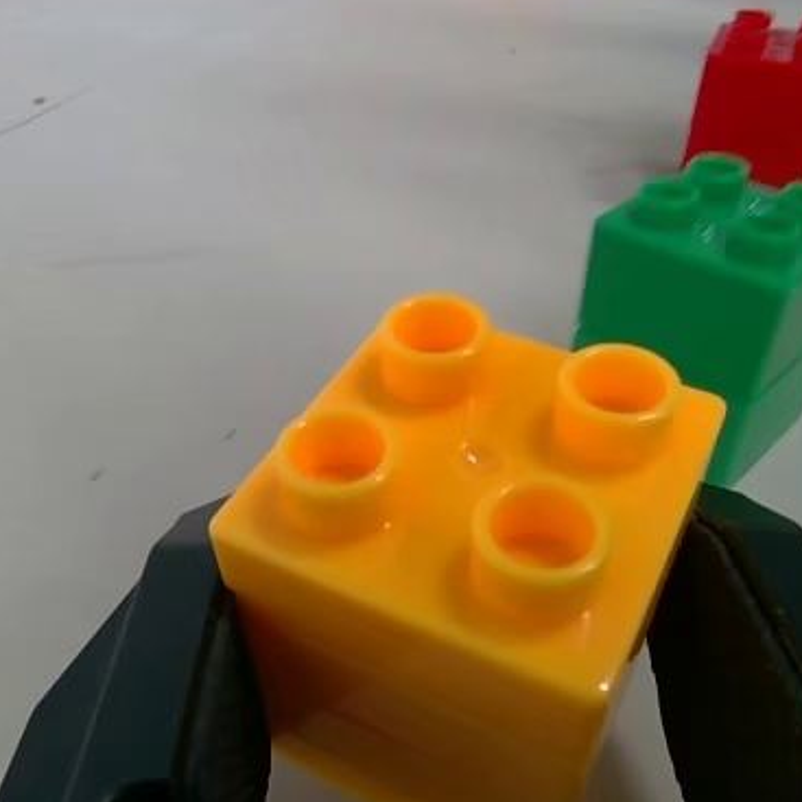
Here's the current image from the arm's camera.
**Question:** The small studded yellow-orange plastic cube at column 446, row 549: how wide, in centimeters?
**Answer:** approx. 3.5 cm

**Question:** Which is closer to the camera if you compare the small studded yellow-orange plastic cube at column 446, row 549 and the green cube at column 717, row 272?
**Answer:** the small studded yellow-orange plastic cube

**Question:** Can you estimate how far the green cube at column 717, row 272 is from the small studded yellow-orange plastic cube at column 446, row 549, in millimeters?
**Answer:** approx. 76 mm

